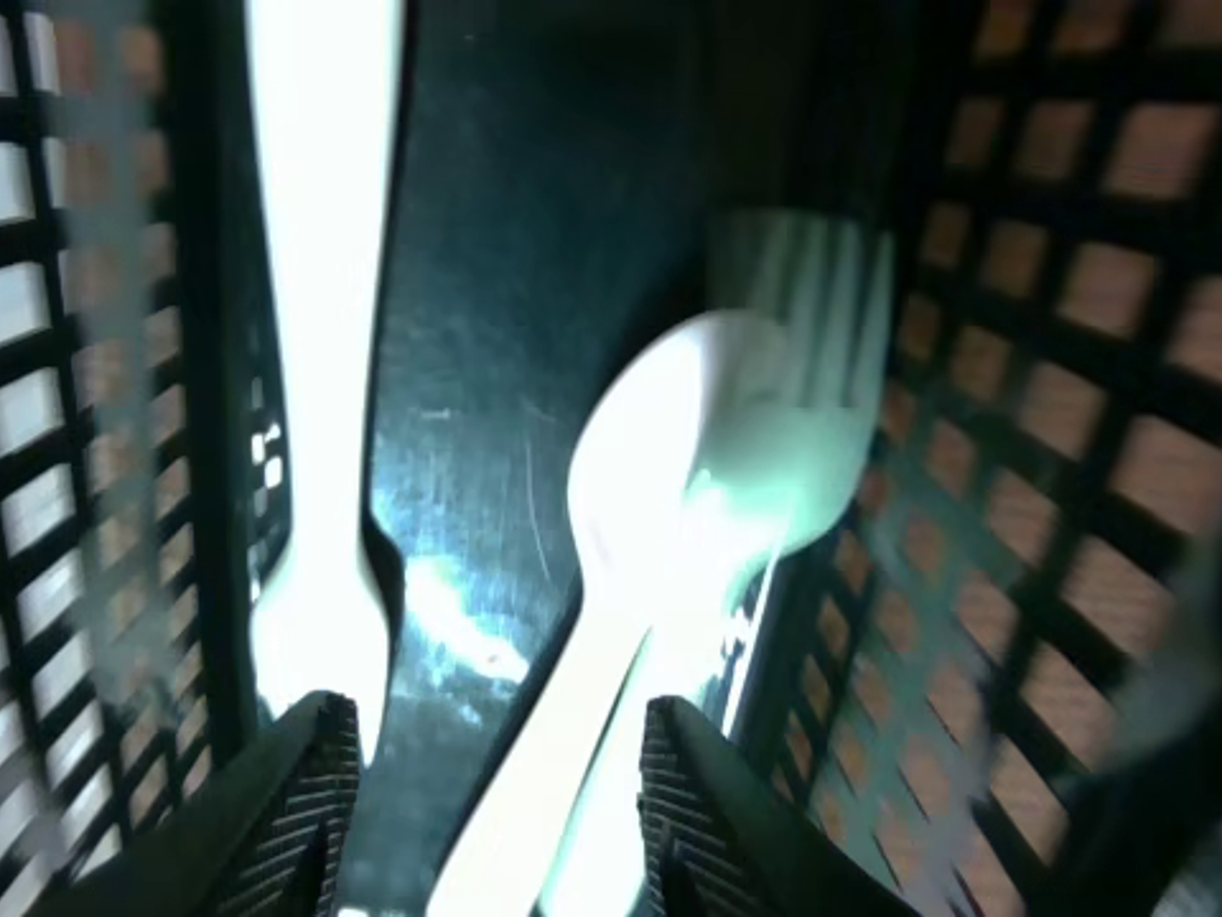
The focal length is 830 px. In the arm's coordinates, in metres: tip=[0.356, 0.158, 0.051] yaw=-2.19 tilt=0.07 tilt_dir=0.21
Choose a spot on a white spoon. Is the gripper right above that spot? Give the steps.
White spoon: pixel (640, 480)
Spot straight below the gripper: (512, 528)
Gap right in the picture ~ 0.021 m
Gap up in the picture ~ 0.015 m
Picture right, in the arm's axes = (cos(yaw), sin(yaw)) = (cos(-2.19), sin(-2.19)) = (-0.580, -0.814)
Picture up, in the arm's axes = (-sin(yaw), cos(yaw)) = (0.814, -0.580)
Move = gap right * picture right + gap up * picture up = 0.021 * (-0.580, -0.814) + 0.015 * (0.814, -0.580) = (0.000, -0.026) m
Goal = tip + move = (0.356, 0.158) + (0.000, -0.026) = (0.356, 0.132) m
Length of the move = sqrt(0.000**2 + (-0.026)**2) = 0.026 m
Lined up (within 0.02 m)? 0.026 >= 0.02, so no
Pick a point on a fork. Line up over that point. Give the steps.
Fork: pixel (823, 268)
Spot straight below the gripper: (512, 528)
Gap right in the picture ~ 0.045 m
Gap up in the picture ~ 0.048 m
Picture right, in the arm's axes = (cos(yaw), sin(yaw)) = (cos(-2.19), sin(-2.19)) = (-0.580, -0.814)
Picture up, in the arm's axes = (-sin(yaw), cos(yaw)) = (0.814, -0.580)
Move = gap right * picture right + gap up * picture up = 0.045 * (-0.580, -0.814) + 0.048 * (0.814, -0.580) = (0.013, -0.064) m
Goal = tip + move = (0.356, 0.158) + (0.013, -0.064) = (0.369, 0.094) m
Length of the move = sqrt(0.013**2 + (-0.064)**2) = 0.065 m
Lined up before moving (within 0.02 m)? 0.065 >= 0.02, so no
